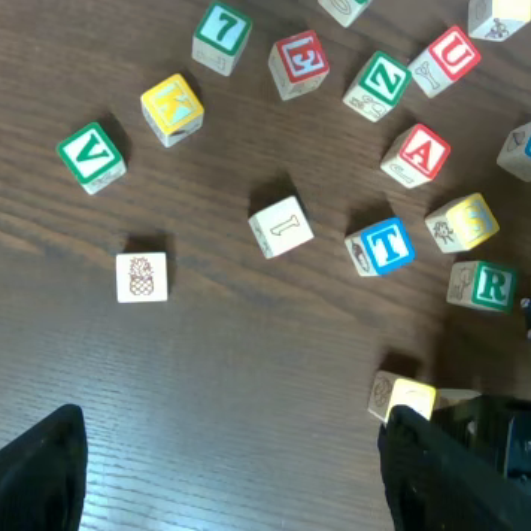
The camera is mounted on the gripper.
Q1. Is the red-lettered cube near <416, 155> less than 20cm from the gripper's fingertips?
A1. no

